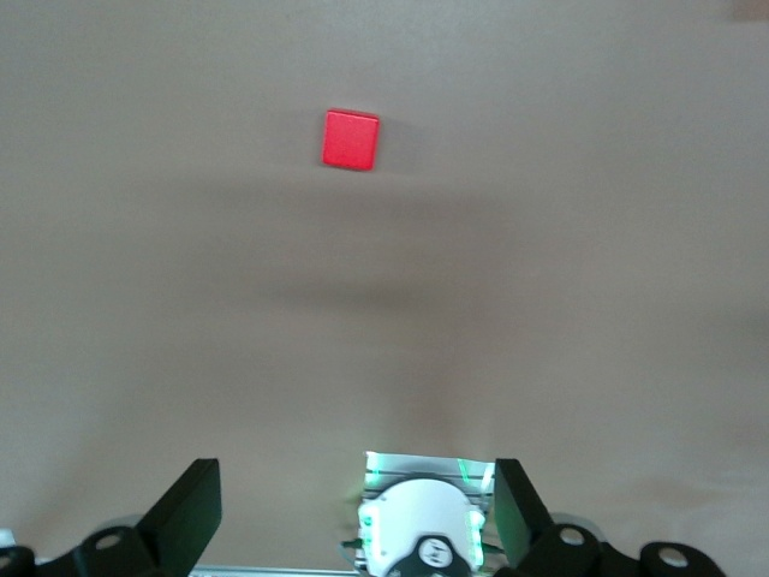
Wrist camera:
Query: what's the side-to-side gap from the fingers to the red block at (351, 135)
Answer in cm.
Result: 2.5 cm to the left
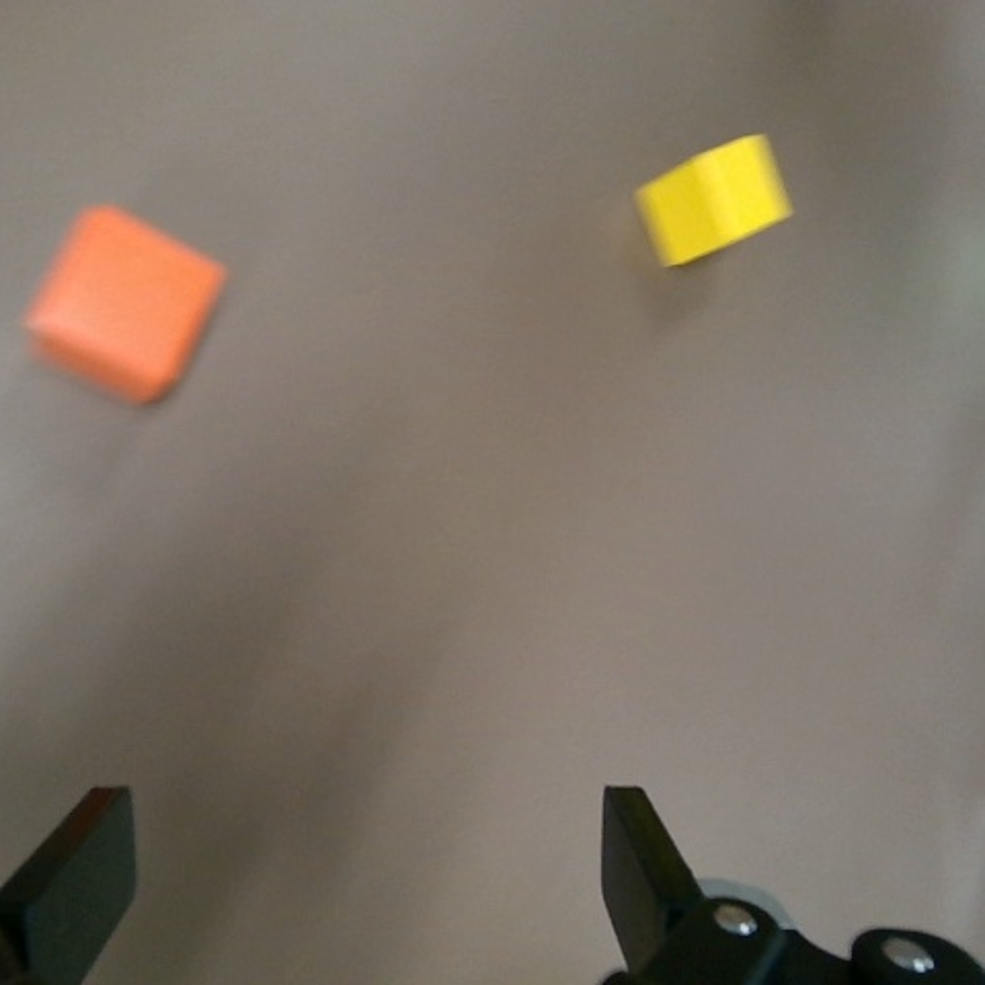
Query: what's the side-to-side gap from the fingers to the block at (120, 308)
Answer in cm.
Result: 9.7 cm to the left
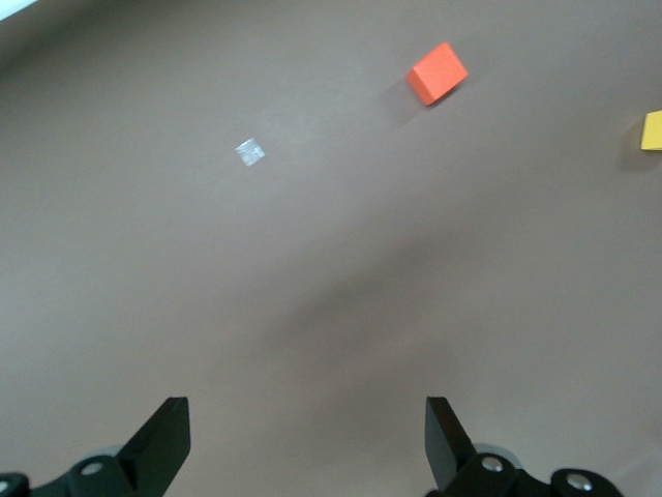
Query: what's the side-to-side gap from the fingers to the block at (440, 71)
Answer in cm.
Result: 13.8 cm to the right
